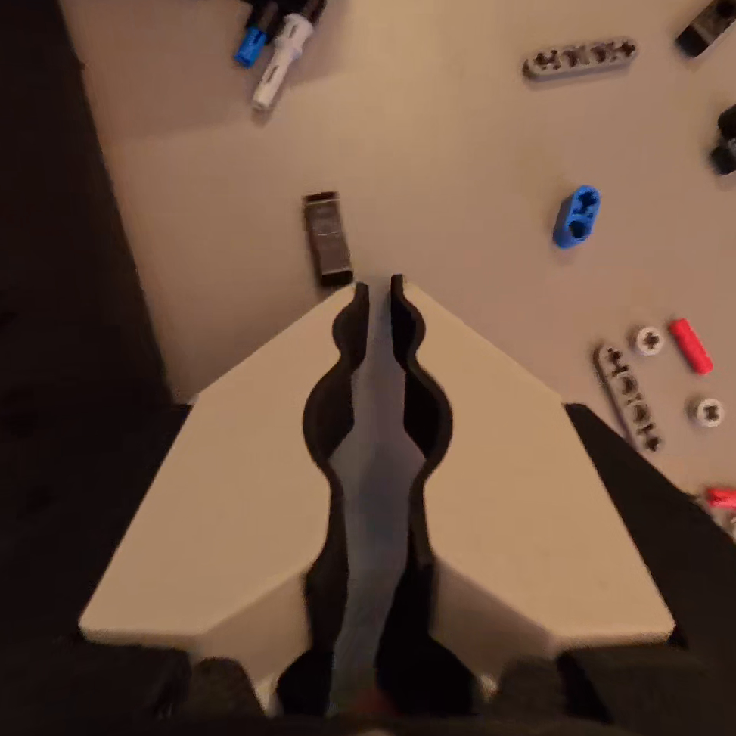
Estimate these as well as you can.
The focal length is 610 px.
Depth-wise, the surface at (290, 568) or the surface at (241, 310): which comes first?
The surface at (290, 568).
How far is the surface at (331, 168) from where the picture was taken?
~15.6 cm.
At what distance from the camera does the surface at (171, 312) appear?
~15.2 cm.
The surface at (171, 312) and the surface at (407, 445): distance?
~6.8 cm.
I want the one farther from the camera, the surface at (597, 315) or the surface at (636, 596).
The surface at (597, 315).
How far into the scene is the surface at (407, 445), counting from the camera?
~15.5 cm.
